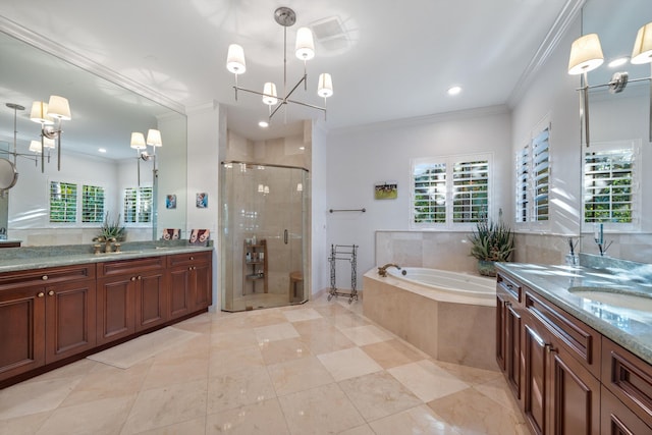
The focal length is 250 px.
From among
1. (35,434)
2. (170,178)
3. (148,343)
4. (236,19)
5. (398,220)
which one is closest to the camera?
(35,434)

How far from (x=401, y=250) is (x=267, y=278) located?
2.17 m

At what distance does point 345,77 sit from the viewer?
282 centimetres

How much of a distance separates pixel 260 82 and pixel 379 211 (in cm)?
251

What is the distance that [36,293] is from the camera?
1861 mm

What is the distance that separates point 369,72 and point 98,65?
109 inches

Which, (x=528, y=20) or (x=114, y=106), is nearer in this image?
(x=528, y=20)

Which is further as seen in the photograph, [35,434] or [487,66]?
[487,66]

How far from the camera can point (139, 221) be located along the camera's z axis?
120 inches

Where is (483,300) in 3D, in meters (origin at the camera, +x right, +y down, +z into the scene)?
(1.36, 0.71, 2.18)

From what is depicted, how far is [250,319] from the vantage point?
10.4ft

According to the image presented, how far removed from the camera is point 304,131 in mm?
4066

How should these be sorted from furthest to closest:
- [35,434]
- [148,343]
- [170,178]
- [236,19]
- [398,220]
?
[398,220] → [170,178] → [148,343] → [236,19] → [35,434]

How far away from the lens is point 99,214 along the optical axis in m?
2.67

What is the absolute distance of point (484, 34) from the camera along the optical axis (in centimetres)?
215

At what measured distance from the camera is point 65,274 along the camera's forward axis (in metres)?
2.03

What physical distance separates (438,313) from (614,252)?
121cm

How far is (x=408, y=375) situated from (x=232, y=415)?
1.28m

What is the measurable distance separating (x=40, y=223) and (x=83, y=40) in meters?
1.66

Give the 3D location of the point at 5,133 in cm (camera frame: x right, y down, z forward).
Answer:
(-264, -69, 208)

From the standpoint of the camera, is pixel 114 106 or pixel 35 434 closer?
pixel 35 434

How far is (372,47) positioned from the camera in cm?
231

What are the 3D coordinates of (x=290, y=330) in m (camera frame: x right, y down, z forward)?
(-0.39, 1.25, 2.80)
